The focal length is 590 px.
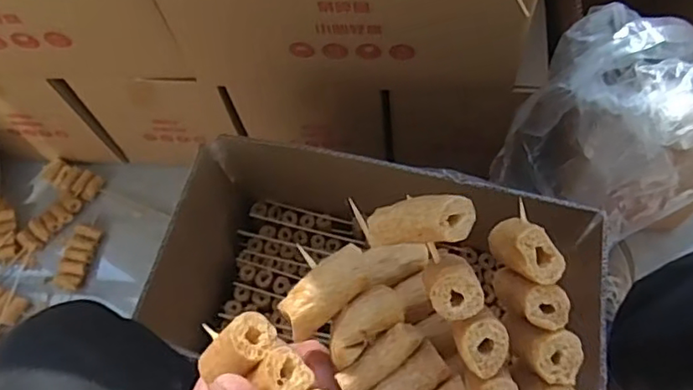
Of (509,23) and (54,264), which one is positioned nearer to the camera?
(509,23)

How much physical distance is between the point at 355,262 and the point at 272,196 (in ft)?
1.430

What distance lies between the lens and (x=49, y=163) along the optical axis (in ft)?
3.091

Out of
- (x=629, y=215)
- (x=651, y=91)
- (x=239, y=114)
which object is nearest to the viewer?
(x=651, y=91)

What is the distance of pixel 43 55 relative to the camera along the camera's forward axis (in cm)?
69.3

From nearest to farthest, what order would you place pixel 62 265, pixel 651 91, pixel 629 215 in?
pixel 651 91, pixel 629 215, pixel 62 265

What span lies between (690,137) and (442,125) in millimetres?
321

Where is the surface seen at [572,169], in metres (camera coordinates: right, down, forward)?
(0.248, -0.029, 0.621)

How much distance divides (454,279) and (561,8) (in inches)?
22.48

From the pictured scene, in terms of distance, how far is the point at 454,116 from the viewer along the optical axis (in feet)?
2.510

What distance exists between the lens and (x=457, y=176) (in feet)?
1.730

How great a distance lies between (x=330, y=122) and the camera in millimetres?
780

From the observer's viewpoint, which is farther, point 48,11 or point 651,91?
point 48,11

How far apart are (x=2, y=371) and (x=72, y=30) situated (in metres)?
0.368

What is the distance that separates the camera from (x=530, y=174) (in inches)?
26.84

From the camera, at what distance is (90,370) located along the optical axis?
415mm

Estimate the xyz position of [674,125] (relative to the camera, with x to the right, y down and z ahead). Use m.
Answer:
(0.304, -0.064, 0.514)

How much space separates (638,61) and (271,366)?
0.489 metres

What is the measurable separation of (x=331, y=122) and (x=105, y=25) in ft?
0.964

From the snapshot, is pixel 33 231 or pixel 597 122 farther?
pixel 33 231

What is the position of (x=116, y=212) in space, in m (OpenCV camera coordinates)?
(-0.338, 0.022, 0.910)

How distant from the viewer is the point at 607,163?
0.585 metres

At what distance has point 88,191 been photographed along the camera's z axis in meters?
0.917
